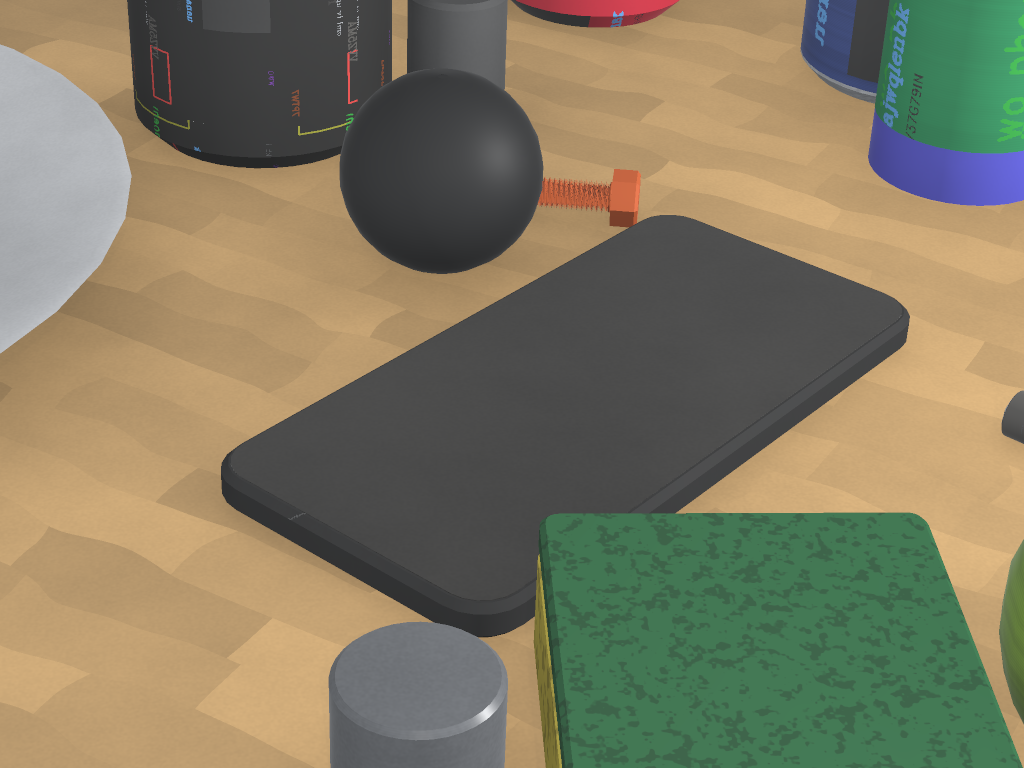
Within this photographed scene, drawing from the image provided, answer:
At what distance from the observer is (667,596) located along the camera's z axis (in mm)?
329

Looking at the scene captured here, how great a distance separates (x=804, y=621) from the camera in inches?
12.79

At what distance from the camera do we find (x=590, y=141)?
54.6cm

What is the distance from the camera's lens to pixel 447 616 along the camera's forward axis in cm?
36.1

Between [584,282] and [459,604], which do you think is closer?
[459,604]

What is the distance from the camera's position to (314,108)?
514mm

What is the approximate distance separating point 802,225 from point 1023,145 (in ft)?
0.20

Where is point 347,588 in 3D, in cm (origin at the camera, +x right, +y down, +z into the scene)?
(-3.1, 3.8, 37.5)

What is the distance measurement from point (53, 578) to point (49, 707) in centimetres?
3.7

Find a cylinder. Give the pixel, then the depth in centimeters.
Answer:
[418,700], 31.5 centimeters

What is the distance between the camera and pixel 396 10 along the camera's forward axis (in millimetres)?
623

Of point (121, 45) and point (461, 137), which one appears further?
point (121, 45)

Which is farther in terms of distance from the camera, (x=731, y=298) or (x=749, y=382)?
(x=731, y=298)

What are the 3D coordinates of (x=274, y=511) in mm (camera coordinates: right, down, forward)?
(-46, 24, 384)

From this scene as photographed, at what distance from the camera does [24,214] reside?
18.54 inches

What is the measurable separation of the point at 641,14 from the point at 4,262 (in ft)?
0.78

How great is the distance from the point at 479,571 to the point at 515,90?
0.24 metres

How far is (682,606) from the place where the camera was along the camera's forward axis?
32.7 centimetres
